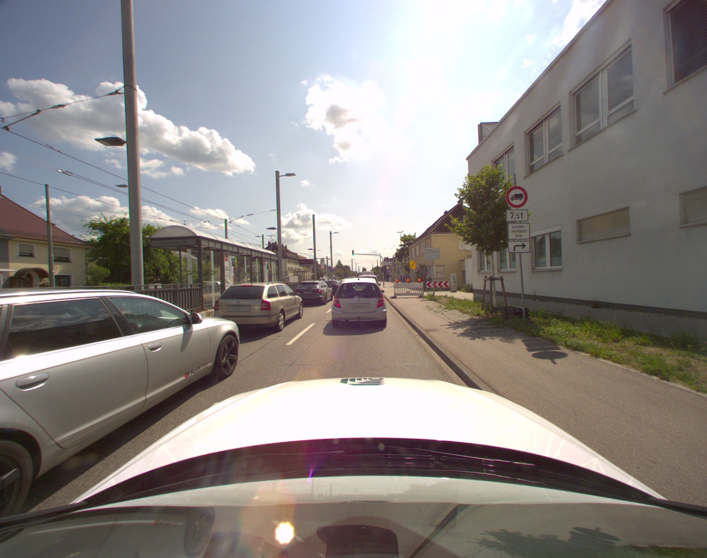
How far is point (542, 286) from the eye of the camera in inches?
482

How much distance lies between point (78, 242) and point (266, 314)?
36931mm

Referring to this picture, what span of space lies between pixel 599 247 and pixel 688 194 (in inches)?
106

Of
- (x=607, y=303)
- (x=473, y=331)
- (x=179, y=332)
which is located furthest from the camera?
(x=607, y=303)

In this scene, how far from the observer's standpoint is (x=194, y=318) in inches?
127

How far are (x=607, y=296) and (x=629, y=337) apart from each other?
17.2 feet

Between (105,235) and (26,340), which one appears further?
(105,235)

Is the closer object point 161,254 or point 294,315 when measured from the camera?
point 294,315

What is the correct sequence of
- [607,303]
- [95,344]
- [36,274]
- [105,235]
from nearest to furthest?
1. [95,344]
2. [607,303]
3. [36,274]
4. [105,235]

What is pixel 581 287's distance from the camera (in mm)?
10118

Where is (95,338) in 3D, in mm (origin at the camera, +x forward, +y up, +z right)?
(2520, -572, -2500)

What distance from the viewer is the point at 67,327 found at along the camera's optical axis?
2.44 metres

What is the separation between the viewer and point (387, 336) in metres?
7.01

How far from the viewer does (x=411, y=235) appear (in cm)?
4675

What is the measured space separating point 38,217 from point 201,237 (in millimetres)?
34699

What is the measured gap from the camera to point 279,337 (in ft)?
23.1

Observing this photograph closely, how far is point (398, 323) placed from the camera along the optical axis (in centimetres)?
891

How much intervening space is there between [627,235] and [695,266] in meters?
1.94

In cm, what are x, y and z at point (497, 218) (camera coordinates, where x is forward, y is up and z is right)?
(927, 205, 488)

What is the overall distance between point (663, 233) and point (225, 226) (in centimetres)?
3389

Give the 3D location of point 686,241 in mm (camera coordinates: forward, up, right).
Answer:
(6819, 913, 8443)

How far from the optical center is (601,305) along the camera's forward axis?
9325 mm

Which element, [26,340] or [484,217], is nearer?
[26,340]
